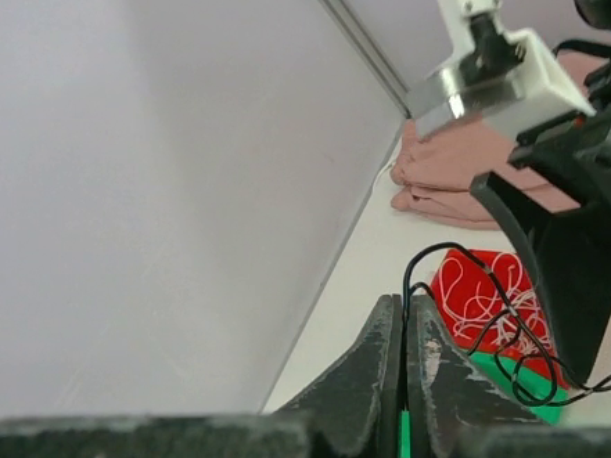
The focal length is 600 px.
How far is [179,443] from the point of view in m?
0.035

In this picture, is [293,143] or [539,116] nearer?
[539,116]

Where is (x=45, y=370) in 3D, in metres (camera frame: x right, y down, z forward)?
(-0.279, 0.155, 0.713)

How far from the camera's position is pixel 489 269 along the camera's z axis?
0.641 m

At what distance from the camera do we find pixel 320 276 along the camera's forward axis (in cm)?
98.1

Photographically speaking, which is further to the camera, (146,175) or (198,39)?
(198,39)

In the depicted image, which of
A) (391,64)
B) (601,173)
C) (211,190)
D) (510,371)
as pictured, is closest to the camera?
(601,173)

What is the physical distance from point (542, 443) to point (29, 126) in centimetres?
77.1

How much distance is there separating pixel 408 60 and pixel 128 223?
1.867ft

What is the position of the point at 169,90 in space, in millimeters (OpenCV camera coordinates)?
(-174, -183, 835)

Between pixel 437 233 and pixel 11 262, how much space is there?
0.519 meters

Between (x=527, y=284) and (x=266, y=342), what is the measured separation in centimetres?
41.9

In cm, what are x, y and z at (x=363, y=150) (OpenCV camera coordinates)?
(10.7, -14.1, 107.1)

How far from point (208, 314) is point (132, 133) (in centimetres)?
25.5

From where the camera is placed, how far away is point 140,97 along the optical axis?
2.651ft

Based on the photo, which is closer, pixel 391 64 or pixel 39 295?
pixel 39 295

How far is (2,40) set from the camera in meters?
0.712

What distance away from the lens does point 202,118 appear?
0.865m

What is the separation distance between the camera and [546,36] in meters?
0.888

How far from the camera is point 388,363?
0.317ft

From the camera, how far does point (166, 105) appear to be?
83.2 centimetres

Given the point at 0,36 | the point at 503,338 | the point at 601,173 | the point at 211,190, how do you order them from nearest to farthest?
the point at 601,173, the point at 503,338, the point at 0,36, the point at 211,190

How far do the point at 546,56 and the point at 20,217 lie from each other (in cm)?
62.2
